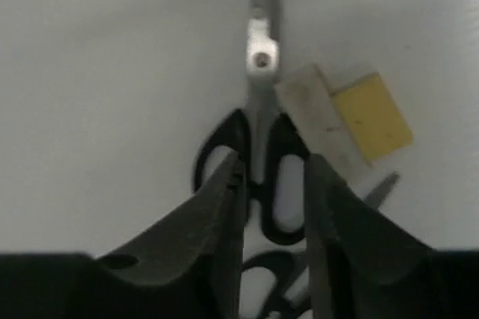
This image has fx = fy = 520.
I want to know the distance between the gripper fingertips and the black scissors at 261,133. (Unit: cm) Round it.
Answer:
9 cm away.
